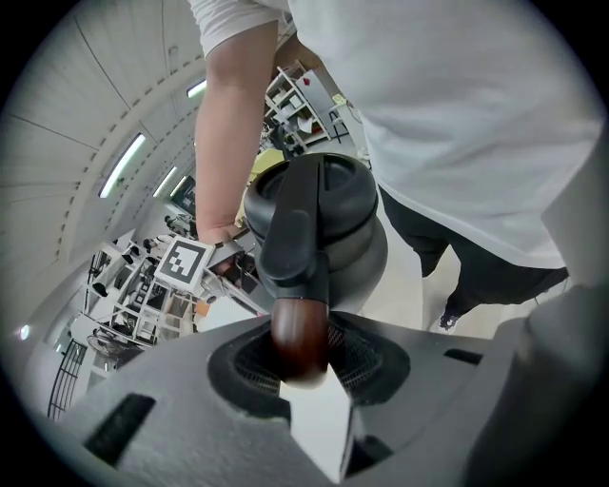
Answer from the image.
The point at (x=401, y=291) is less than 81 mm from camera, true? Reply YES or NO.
NO.
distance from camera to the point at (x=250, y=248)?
About 21.7 cm.
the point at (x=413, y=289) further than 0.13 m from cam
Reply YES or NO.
YES.
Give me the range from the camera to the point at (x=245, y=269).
About 19.2 cm.
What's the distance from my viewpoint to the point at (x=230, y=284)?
About 16.8 cm.
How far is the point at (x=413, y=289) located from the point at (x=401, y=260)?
About 5.7 cm.
